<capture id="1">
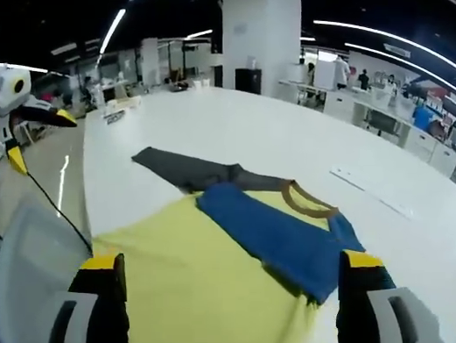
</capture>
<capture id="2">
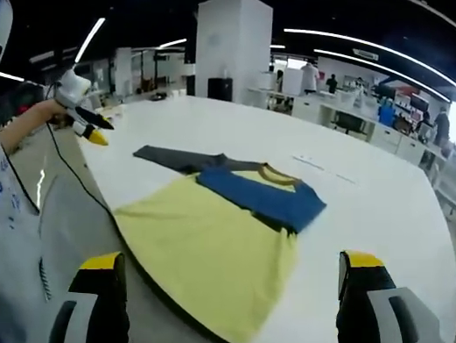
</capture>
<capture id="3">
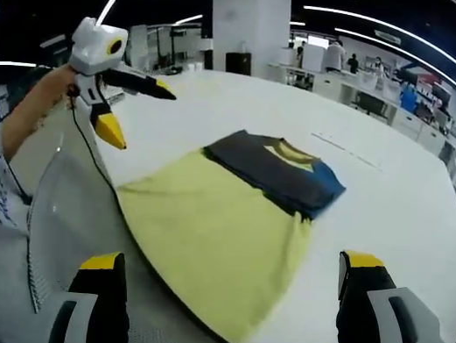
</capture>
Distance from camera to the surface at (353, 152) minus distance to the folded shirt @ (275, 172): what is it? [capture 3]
The front-to-back separation from the folded shirt @ (275, 172) back to the surface at (353, 152) is 8.9 cm.
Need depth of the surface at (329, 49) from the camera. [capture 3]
Relative to the camera, the surface at (329, 49) sits at a depth of 287.6 cm.
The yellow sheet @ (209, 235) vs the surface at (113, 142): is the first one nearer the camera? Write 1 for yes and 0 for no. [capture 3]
0
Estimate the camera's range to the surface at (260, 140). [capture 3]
From the lens, the surface at (260, 140) is about 51.9 cm away.
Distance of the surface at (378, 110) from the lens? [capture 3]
The camera depth at the surface at (378, 110) is 220.3 cm.
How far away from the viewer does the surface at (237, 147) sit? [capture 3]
The depth of the surface at (237, 147) is 47.3 cm.
